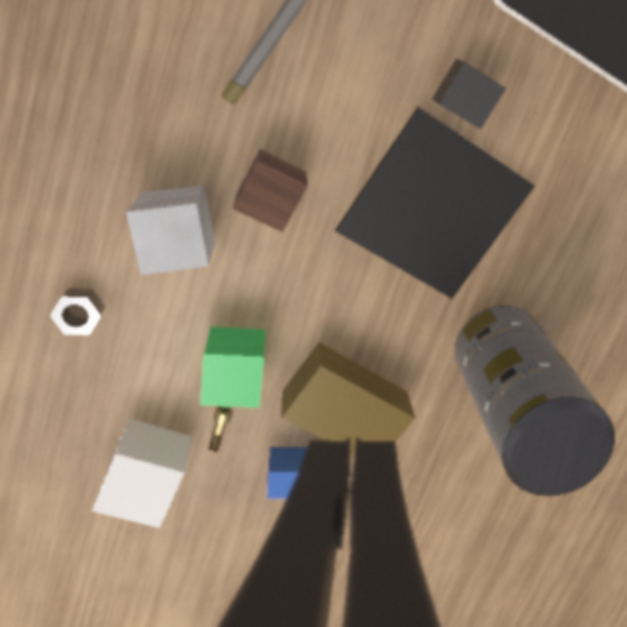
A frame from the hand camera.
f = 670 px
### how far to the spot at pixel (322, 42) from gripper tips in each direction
In gripper coordinates, the offset from the fingertips to the spot at pixel (322, 42) is 0.033 m left, 0.119 m up and 0.294 m forward.

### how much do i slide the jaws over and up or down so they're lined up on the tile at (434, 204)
Aiming the tool tip at the tile at (434, 204) without moving forward requires 0.036 m right and 0.019 m up.

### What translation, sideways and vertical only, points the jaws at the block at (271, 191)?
Relative to where the gripper currently aims, the block at (271, 191) lies 0.062 m left and 0.031 m up.

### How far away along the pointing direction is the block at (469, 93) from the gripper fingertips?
Along where the gripper points, the separation between its tips and the block at (469, 93) is 0.291 m.

